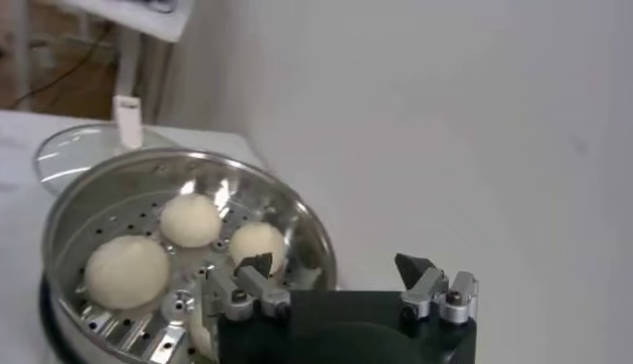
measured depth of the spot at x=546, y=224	35.8 cm.
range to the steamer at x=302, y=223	45.7 cm.
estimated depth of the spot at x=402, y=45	51.2 cm.
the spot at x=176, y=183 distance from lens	45.3 cm.
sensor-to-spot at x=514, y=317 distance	39.1 cm.
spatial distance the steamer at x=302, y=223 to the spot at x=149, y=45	148.4 cm.
